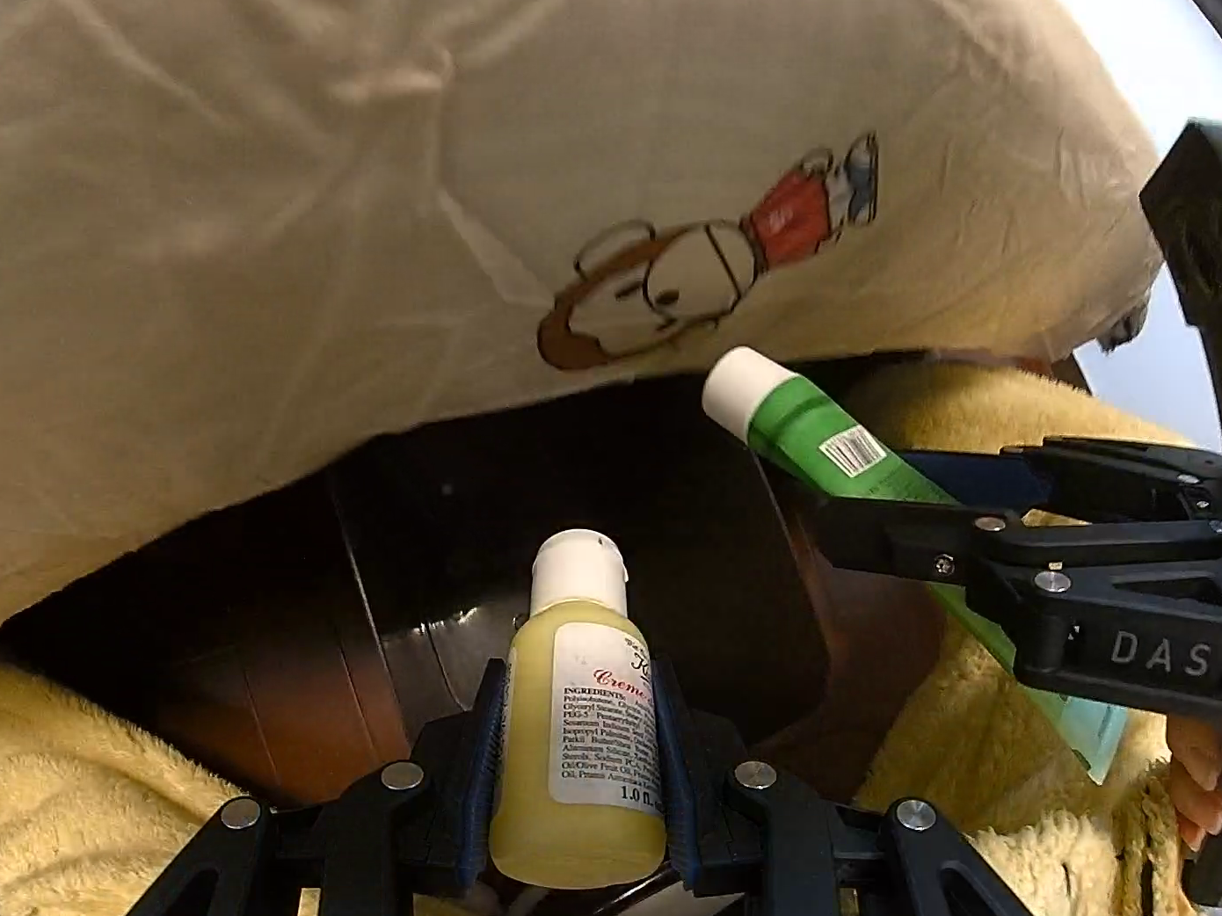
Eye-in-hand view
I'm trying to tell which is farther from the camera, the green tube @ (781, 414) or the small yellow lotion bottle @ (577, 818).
the green tube
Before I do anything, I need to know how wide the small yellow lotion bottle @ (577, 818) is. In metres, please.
about 0.03 metres
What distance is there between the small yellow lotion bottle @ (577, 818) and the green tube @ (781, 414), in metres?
about 0.12 metres
